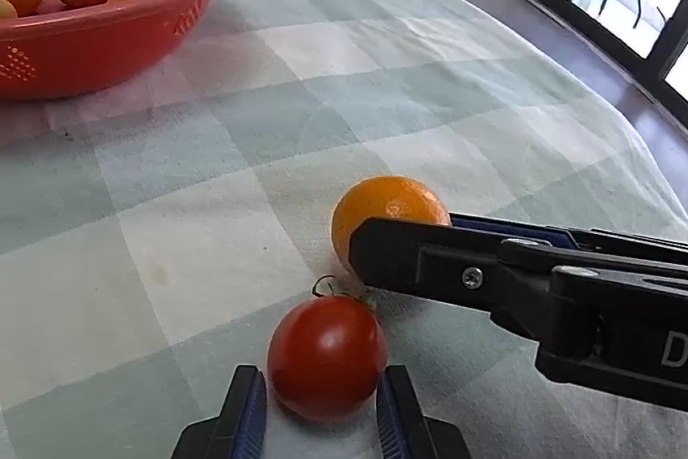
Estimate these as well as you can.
Operator: Please work out how wide the red tomato is. Use centimetres. Leave out the unit.
Robot: 3.1
Operator: distance from camera to the red tomato? Use centimetres. Leave out the unit.
Robot: 12.1
Operator: How far back from the lens is the orange at (x=391, y=194)? Use centimetres. Leave out the unit.
Robot: 14.8
